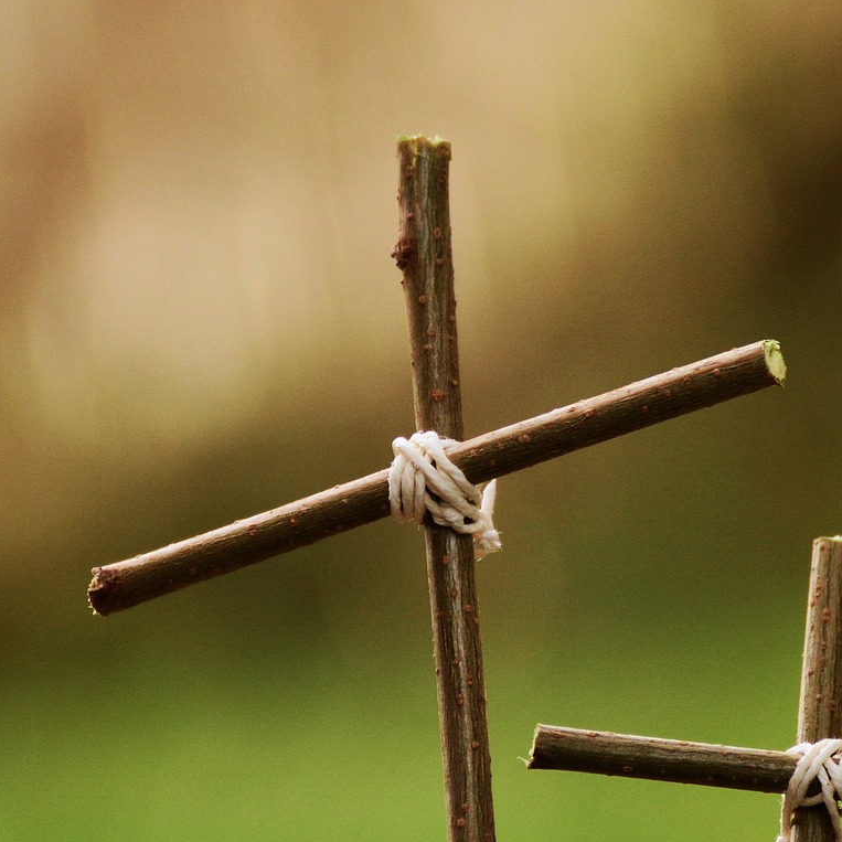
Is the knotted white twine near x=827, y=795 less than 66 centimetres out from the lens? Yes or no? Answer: yes
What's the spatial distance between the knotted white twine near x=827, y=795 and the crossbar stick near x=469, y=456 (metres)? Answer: about 0.073 metres
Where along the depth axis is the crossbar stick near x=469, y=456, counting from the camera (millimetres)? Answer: about 266 millimetres
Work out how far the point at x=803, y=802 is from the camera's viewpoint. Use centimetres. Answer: about 27.7 centimetres
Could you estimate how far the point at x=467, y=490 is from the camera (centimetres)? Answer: about 26.6 centimetres
